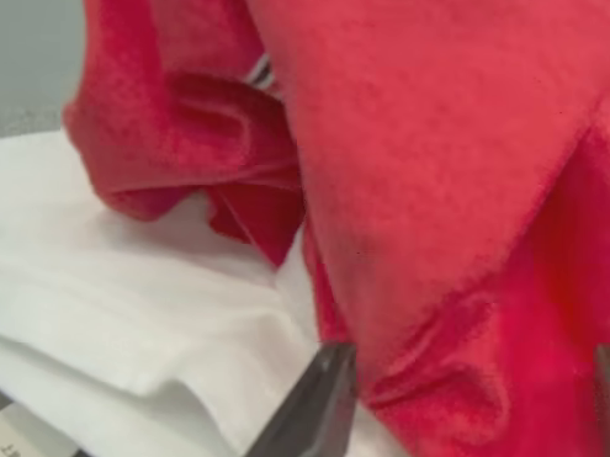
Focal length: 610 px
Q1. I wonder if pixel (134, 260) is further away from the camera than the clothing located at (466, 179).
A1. Yes.

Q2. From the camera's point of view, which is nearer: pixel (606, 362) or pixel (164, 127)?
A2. Pixel (606, 362).

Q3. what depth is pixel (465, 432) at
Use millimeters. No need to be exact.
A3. 96 mm.

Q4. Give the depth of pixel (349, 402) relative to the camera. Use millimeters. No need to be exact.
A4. 95 mm.

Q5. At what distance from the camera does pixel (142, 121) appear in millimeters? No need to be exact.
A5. 118 mm.

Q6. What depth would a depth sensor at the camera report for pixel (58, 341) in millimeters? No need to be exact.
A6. 127 mm.

